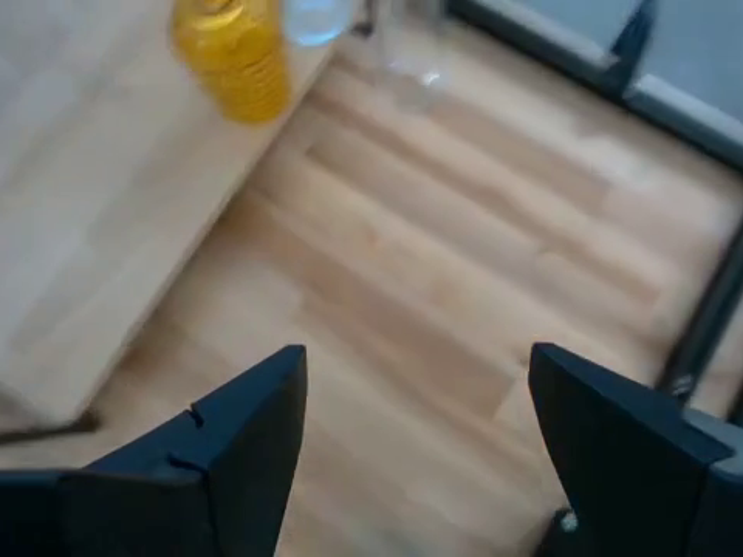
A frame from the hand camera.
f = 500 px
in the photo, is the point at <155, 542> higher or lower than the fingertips lower
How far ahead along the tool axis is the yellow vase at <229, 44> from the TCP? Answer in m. 0.237 metres
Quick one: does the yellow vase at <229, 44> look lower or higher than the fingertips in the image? higher
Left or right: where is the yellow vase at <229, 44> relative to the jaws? left
